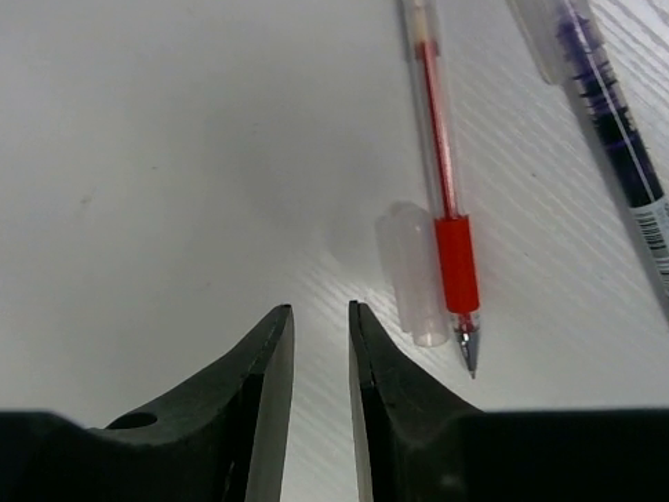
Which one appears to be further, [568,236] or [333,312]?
[333,312]

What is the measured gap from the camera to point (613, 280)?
6.36 inches

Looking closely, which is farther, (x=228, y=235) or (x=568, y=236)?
(x=228, y=235)

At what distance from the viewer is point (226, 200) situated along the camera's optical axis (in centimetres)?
17.7

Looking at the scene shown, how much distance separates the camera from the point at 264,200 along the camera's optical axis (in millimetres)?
175

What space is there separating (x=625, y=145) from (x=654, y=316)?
5.5 cm

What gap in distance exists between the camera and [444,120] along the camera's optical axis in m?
0.15

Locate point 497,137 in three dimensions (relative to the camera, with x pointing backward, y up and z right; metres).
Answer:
(-0.155, 0.033, 0.047)

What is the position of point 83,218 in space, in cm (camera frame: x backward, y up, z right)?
(-19.0, 1.1, -8.7)

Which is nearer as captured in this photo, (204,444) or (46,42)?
(204,444)

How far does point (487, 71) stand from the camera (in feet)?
0.49

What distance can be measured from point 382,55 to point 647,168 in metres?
0.08

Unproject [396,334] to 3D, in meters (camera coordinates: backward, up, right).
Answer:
(-0.181, -0.028, 0.021)

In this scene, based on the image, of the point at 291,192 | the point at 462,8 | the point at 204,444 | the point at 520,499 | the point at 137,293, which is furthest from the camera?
the point at 137,293

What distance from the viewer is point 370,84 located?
0.16 meters

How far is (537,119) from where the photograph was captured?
152mm

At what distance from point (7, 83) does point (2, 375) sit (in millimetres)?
116

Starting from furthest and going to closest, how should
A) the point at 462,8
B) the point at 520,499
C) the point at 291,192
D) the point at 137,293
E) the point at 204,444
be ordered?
the point at 137,293 → the point at 291,192 → the point at 462,8 → the point at 204,444 → the point at 520,499

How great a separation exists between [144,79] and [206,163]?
3.2 cm

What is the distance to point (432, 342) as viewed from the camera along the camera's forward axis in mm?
179

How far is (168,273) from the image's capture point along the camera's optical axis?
19.0 cm

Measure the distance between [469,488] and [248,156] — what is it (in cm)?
14.8

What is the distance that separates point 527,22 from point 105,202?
14.4 cm
